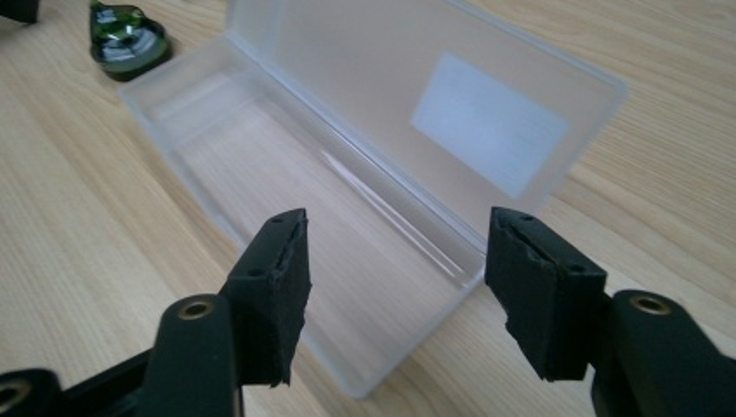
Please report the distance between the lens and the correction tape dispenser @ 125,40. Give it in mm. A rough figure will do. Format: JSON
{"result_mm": 247}
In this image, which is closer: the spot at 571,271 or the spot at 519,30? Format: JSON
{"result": "spot at 571,271"}
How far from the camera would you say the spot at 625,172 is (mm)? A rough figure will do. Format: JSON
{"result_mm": 183}
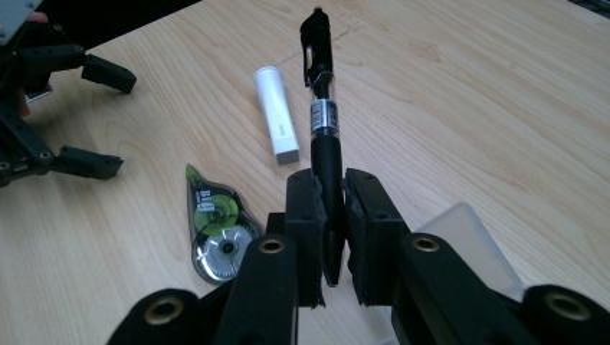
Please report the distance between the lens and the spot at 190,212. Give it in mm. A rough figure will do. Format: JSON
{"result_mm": 221}
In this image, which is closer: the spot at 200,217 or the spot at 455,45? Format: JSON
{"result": "spot at 200,217"}
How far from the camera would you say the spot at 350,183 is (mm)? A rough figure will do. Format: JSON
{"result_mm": 99}
